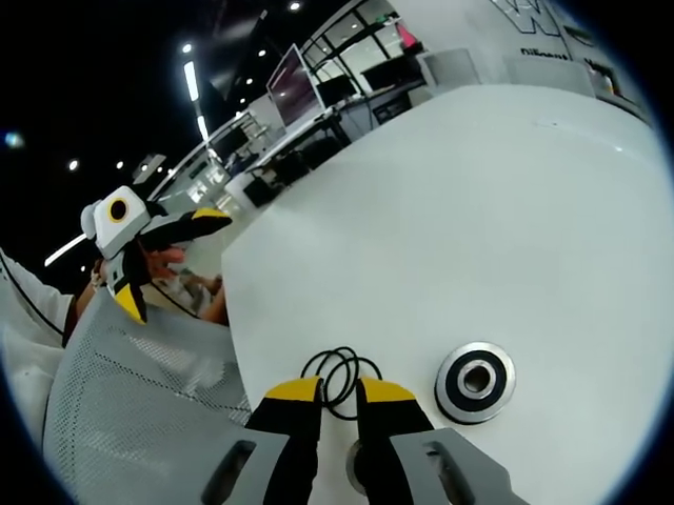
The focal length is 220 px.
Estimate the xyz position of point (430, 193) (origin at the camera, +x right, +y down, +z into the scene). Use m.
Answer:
(0.102, -0.085, 0.227)

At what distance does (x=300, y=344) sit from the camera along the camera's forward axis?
0.179 metres

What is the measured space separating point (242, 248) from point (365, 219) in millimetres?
273

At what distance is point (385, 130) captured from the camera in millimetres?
501

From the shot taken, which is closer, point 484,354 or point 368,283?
point 484,354

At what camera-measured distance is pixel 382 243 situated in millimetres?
212

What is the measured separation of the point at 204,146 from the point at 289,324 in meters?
5.503

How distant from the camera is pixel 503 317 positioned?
108 millimetres

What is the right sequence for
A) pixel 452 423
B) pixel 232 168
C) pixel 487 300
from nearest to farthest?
pixel 452 423 < pixel 487 300 < pixel 232 168

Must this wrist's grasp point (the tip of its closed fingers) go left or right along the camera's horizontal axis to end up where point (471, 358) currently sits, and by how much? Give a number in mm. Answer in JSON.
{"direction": "right", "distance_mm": 61}

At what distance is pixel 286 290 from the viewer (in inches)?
9.44

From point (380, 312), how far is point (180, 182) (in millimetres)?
5638

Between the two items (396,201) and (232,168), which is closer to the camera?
(396,201)

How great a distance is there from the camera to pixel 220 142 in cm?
263.2

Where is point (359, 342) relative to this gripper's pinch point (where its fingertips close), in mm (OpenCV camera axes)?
(10, -8, 28)

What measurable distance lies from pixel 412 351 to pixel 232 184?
3647 mm

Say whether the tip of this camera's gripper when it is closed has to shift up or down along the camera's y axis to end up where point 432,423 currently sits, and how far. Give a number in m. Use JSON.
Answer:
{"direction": "down", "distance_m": 0.023}

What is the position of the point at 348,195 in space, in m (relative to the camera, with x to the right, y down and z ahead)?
(0.013, -0.110, 0.323)

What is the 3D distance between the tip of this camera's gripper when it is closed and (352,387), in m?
0.018

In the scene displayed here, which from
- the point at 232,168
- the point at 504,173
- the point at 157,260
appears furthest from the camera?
the point at 232,168

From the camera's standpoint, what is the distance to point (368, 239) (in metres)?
0.227

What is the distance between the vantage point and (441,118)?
398mm

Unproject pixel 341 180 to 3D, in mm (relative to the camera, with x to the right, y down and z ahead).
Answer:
(4, -159, 382)

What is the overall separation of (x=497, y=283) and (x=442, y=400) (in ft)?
0.288

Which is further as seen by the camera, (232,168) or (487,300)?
(232,168)

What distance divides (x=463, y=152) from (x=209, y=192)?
210.79 inches

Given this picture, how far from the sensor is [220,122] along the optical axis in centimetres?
374.6
